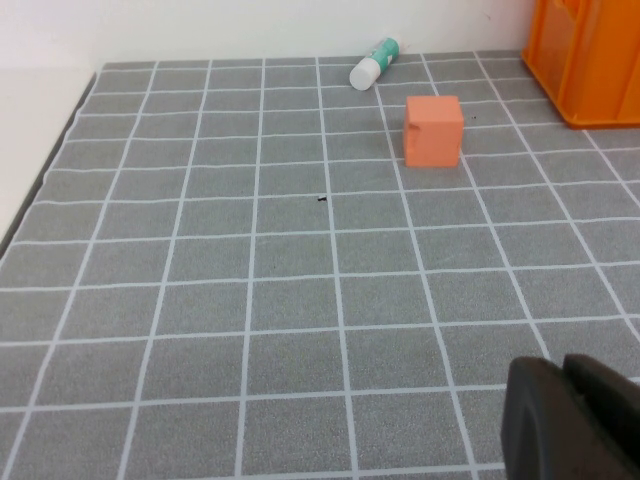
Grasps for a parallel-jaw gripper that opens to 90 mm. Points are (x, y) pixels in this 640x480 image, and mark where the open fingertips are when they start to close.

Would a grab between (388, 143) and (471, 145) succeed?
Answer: Yes

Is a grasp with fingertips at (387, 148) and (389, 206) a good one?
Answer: No

